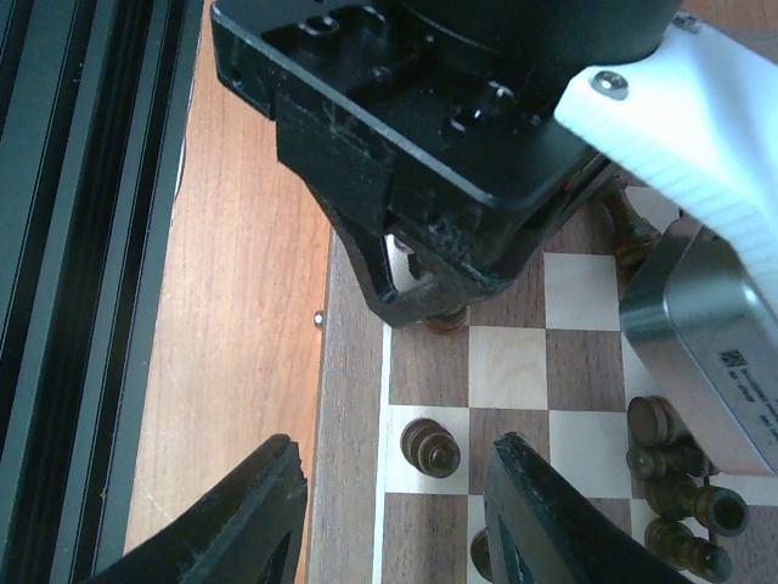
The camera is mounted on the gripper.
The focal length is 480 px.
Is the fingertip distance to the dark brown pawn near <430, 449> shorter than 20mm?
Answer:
No.
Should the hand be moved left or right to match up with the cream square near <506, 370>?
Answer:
Pretty sure it's right.
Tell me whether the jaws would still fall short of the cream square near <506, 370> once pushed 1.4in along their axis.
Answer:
Yes.
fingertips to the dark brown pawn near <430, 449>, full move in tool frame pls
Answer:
Go 10mm to the right, 27mm down and 31mm forward.
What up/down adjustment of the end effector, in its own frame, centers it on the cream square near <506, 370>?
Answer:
For the arm to point straight at the cream square near <506, 370>, its up/down shift in the gripper's frame is 33mm down.
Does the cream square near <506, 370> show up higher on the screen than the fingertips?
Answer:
Yes.
